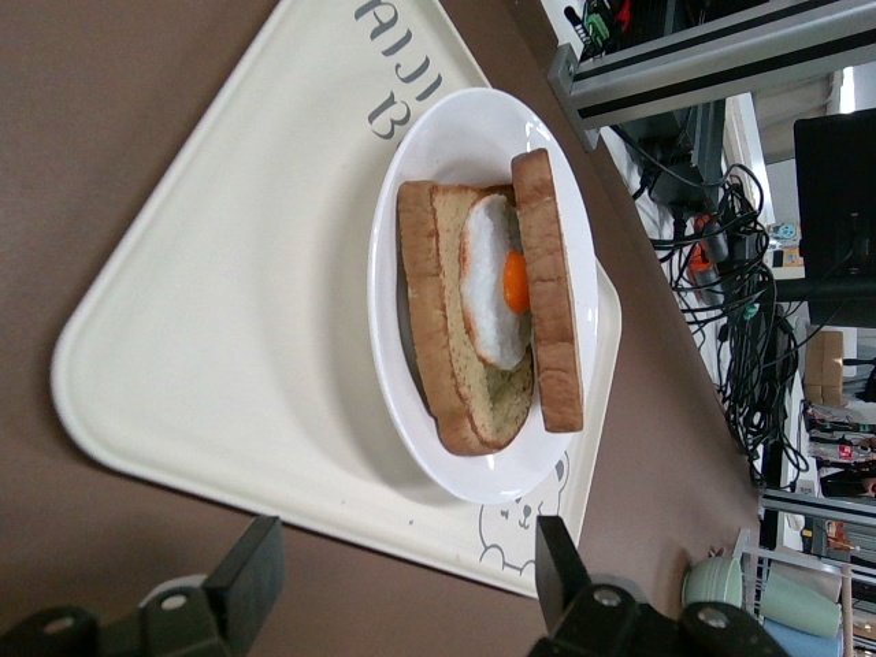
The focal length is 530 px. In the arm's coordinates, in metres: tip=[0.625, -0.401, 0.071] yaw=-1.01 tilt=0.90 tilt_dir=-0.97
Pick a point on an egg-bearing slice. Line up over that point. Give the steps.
Egg-bearing slice: at (482, 385)
Where the gripper would land: (268, 485)
Gap right in the image ~ 0.107 m
Gap up in the image ~ 0.029 m
Image right, in the arm's axes = (cos(yaw), sin(yaw)) = (cos(-1.01), sin(-1.01)) = (0.532, -0.847)
Image up, in the arm's axes = (-sin(yaw), cos(yaw)) = (0.847, 0.532)
Move = gap right * image right + gap up * image up = 0.107 * (0.532, -0.847) + 0.029 * (0.847, 0.532) = (0.081, -0.075) m
New position = tip + move = (0.625, -0.401) + (0.081, -0.075) = (0.706, -0.476) m
Length of the move = sqrt(0.081**2 + (-0.075)**2) = 0.110 m
Lined up already (within 0.02 m)? 0.110 >= 0.02, so no
